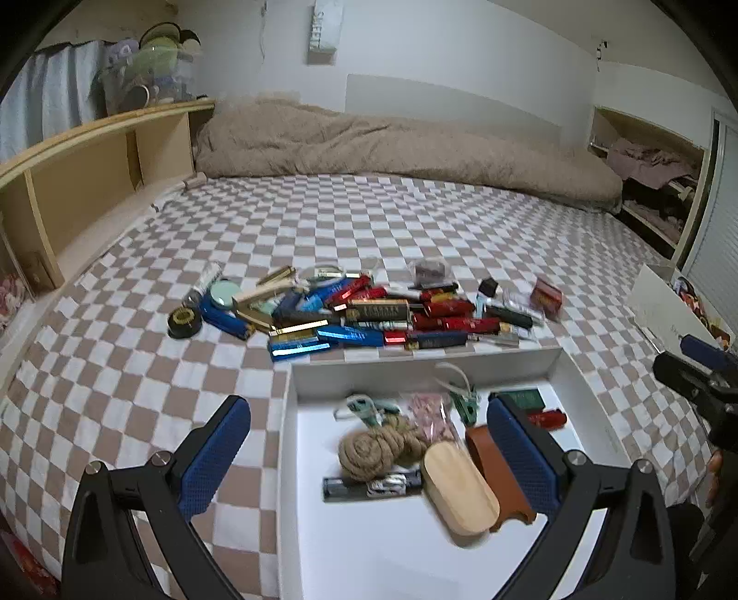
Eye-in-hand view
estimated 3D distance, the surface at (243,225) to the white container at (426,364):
506 millimeters
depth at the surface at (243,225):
561 millimeters
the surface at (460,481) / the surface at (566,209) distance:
1218 millimeters
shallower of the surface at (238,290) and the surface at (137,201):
the surface at (238,290)
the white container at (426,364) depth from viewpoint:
262 millimeters
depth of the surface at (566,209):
921 millimeters
